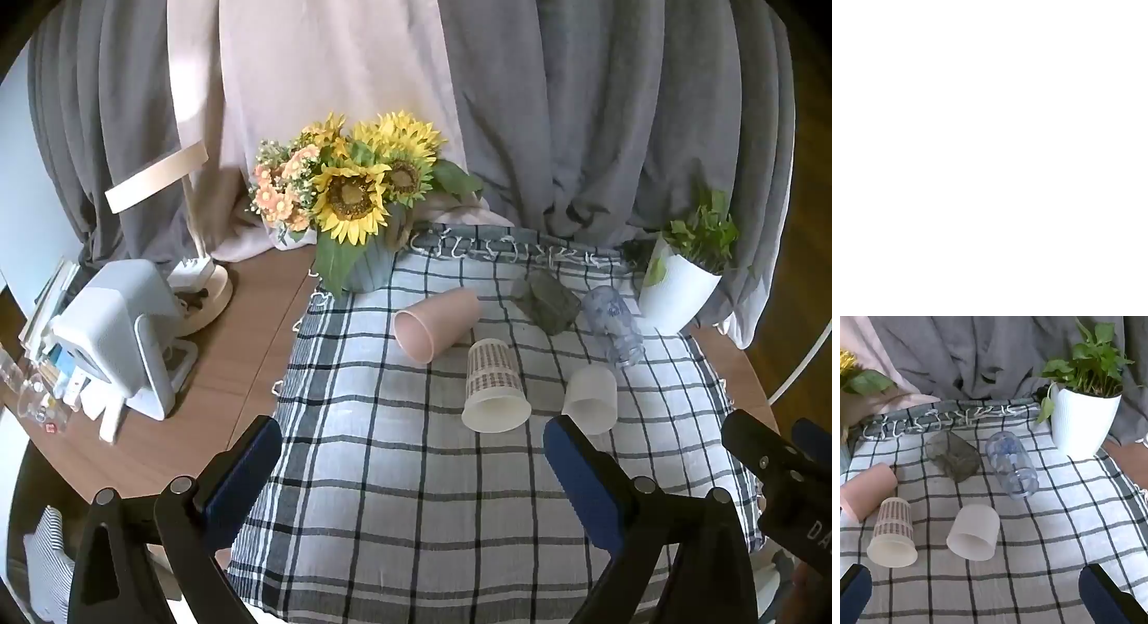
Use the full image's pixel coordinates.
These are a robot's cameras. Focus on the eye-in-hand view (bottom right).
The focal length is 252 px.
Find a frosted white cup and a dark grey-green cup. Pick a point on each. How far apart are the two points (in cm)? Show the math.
Frosted white cup: pixel (974, 533), depth ~ 32.6 cm
Dark grey-green cup: pixel (954, 455), depth ~ 46.7 cm
Gap across the image ~ 12.9 cm
Depth gap = 46.7 - 32.6 = 14.1 cm
Distance = sqrt(gap across the image**2 + depth gap**2) = sqrt(12.9**2 + 14.1**2) = 19.1 cm
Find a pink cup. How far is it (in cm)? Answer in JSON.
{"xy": [866, 491], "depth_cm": 41.6}
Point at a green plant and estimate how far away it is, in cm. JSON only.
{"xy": [1085, 413], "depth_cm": 40.2}
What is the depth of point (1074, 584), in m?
0.329
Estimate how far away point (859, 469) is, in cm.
53.3
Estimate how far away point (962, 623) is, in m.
0.308
